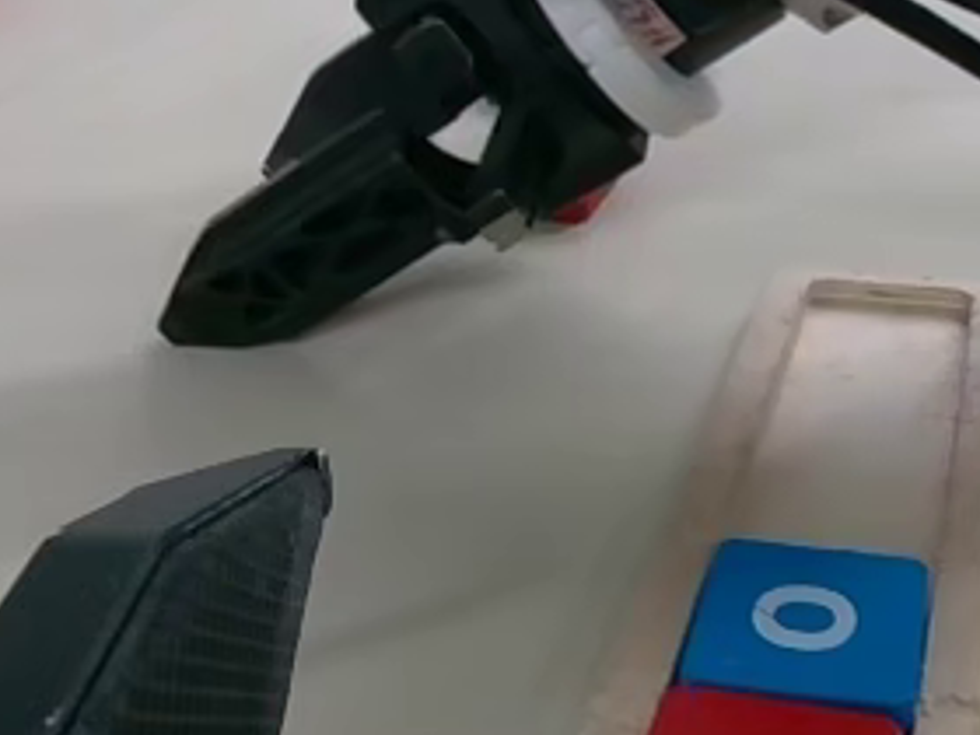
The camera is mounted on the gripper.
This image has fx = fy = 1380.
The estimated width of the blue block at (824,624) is 31mm.
